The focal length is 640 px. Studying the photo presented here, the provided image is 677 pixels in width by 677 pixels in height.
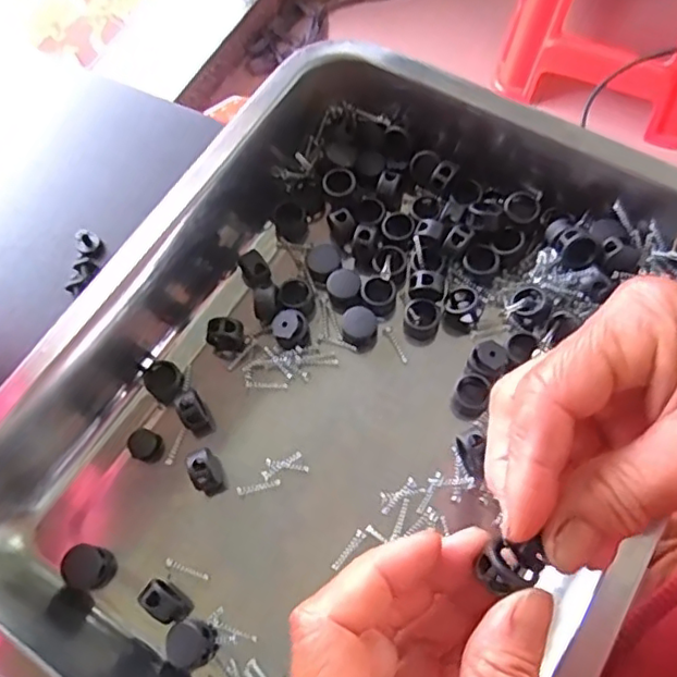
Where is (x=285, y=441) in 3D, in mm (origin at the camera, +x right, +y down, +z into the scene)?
(-24, 46, 289)

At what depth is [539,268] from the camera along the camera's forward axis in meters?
0.302

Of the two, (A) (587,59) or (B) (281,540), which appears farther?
(A) (587,59)

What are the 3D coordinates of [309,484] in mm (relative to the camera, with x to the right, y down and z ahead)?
(-13, 64, 281)

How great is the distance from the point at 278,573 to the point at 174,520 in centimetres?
5.1

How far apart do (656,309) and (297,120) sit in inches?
8.52

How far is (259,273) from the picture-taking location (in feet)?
1.025

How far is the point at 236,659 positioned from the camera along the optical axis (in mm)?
257

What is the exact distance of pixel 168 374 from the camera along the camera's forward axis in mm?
301

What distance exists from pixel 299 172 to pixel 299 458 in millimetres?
151

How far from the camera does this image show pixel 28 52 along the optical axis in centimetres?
147.6

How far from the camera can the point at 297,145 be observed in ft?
1.117

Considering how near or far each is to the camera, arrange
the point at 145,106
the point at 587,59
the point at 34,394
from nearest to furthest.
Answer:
the point at 34,394
the point at 145,106
the point at 587,59

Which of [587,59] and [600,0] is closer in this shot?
[587,59]

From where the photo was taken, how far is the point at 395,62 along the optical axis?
316 millimetres

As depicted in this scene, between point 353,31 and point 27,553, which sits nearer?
point 27,553

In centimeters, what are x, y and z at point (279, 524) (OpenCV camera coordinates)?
(-2.6, 8.0, 27.7)

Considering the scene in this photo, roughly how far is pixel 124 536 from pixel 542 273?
0.222m

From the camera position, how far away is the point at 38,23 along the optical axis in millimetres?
1507

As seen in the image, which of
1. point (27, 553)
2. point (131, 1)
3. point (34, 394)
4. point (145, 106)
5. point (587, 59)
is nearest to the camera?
point (27, 553)

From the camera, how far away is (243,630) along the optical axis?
0.855 ft

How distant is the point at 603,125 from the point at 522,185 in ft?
3.597

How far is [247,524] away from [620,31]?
69.48 inches
